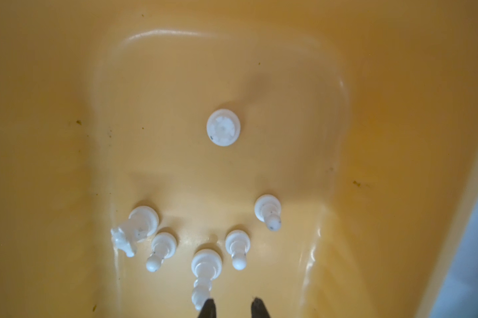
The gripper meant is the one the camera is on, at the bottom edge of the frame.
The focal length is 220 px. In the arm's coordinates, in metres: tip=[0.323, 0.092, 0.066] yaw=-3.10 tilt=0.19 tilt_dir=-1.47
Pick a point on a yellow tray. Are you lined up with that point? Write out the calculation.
Yellow tray: pixel (24, 169)
Where the gripper would land: (230, 256)
Gap right in the picture ≈ -0.081 m
Gap up in the picture ≈ 0.055 m
Picture right, in the arm's axes = (cos(yaw), sin(yaw)) = (cos(-3.10), sin(-3.10)) = (-0.999, -0.042)
Picture up, in the arm's axes = (-sin(yaw), cos(yaw)) = (0.042, -0.999)
Move = gap right × picture right + gap up × picture up = -0.081 × (-0.999, -0.042) + 0.055 × (0.042, -0.999) = (0.083, -0.052) m
Target = tip + move = (0.323, 0.092) + (0.083, -0.052) = (0.406, 0.040) m
Length of the move = √(0.083² + (-0.052)²) = 0.098 m
Lined up (within 0.02 m)? 0.098 ≥ 0.02, so no
